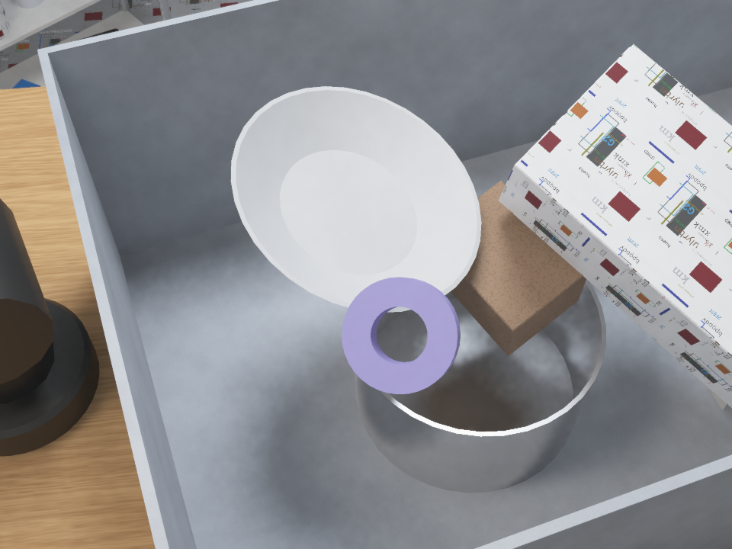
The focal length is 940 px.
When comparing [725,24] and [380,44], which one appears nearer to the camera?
[380,44]

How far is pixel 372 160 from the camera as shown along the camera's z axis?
63.3 centimetres

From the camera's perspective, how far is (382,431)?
25.42 inches

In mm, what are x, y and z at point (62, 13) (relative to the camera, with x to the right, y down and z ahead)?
(-574, -493, 1781)

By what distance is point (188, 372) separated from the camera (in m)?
0.715

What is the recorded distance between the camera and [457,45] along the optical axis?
725mm

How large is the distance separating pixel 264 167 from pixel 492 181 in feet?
0.970

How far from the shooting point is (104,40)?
61.0cm

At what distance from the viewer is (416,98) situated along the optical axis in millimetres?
756

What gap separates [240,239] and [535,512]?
32.6 centimetres

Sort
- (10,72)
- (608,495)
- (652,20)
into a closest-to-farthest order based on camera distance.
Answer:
1. (608,495)
2. (652,20)
3. (10,72)

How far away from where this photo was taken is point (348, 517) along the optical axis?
0.649 metres

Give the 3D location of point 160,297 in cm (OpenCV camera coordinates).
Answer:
(-16.5, 1.9, 75.5)

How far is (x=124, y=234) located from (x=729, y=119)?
1.814 feet

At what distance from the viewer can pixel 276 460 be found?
0.673 m

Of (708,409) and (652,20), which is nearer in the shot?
(708,409)

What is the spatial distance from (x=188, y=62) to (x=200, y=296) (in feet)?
0.644
